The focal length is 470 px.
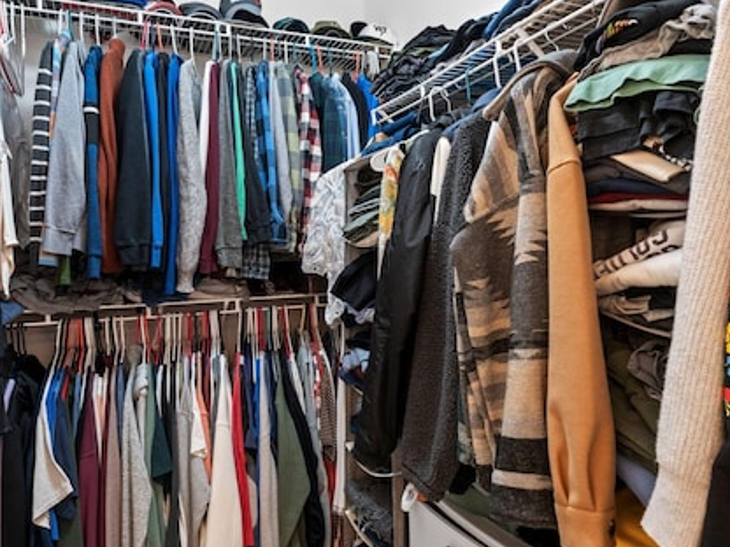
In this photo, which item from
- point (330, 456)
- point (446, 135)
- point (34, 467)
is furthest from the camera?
point (330, 456)

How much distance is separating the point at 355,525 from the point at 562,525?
942mm

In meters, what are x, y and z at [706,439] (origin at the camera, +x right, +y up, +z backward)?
(0.32, -0.16, -0.49)

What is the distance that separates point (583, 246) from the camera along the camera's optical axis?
67cm

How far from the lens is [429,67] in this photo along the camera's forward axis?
4.83 feet

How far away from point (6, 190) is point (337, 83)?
1243 mm

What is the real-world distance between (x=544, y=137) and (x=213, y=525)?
1.51 meters

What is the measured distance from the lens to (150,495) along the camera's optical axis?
1.42 metres

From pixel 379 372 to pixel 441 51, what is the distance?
96cm

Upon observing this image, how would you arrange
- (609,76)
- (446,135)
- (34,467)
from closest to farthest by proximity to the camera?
(609,76) → (446,135) → (34,467)

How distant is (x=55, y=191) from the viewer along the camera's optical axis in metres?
1.28

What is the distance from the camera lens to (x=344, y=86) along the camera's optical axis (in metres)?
1.92

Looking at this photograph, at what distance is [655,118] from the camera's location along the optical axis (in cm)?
62

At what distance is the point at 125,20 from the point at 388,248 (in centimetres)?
137

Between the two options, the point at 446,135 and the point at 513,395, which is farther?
the point at 446,135

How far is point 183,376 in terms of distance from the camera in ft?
5.21

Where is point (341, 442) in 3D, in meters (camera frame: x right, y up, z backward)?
(-0.09, -0.56, -1.52)

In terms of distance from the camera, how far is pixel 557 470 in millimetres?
650

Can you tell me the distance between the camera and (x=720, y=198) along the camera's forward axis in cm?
51

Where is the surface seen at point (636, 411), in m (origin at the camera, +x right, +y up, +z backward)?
(0.37, -0.20, -0.71)

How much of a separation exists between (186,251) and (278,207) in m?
0.36

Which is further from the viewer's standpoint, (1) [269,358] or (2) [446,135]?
(1) [269,358]

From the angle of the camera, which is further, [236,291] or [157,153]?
[236,291]
